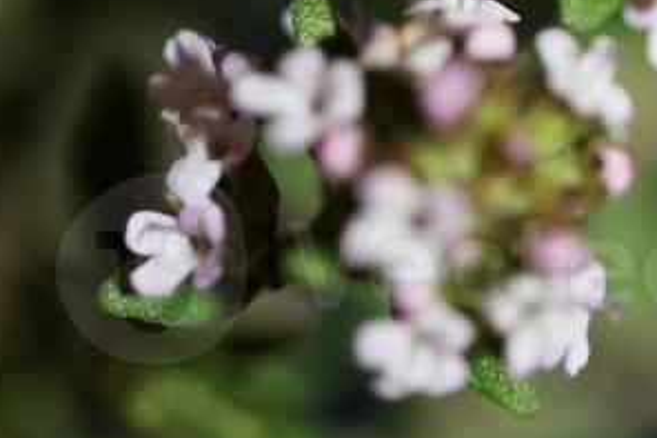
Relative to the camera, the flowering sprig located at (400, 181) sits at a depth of 12 cm.
